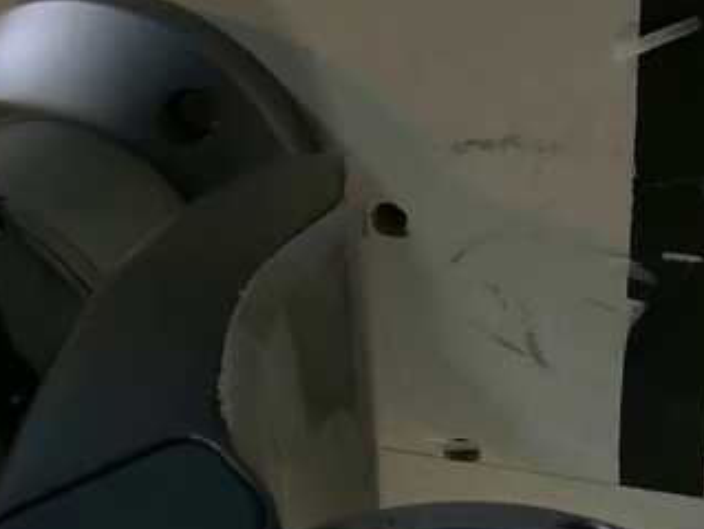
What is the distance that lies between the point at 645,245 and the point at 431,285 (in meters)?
0.050

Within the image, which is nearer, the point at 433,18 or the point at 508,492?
the point at 433,18

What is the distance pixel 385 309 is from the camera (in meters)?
0.214

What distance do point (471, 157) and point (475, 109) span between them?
11mm

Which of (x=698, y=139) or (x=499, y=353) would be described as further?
(x=499, y=353)

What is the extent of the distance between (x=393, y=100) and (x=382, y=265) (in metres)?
0.043

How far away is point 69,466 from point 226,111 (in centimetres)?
11.9

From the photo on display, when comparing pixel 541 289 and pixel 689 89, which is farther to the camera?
pixel 541 289

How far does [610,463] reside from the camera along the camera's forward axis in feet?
0.714

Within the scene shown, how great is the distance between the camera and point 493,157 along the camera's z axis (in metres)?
0.182

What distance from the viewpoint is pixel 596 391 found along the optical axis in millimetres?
206

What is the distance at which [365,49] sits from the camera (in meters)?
0.178

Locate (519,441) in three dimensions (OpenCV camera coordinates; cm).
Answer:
(4.3, 4.6, 22.3)

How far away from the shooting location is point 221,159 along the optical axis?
0.184 metres

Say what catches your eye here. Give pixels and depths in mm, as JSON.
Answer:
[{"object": "straight black tape strip", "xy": [694, 157], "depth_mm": 168}]

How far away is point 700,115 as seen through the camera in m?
0.164

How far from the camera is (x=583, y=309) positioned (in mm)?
195

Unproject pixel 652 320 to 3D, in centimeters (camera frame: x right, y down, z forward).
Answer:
(6.7, 1.2, 19.1)
